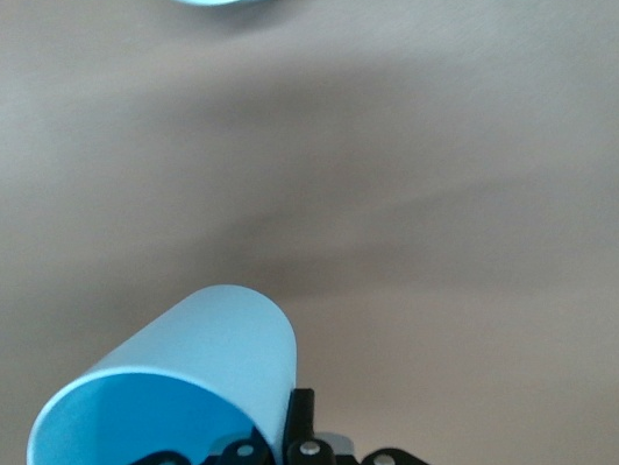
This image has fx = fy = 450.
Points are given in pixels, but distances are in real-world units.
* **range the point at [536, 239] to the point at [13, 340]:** 38.9 centimeters.
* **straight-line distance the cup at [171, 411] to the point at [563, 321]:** 24.5 centimeters.
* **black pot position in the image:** Not visible.
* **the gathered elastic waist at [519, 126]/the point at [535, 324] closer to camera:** No gathered elastic waist in this image.
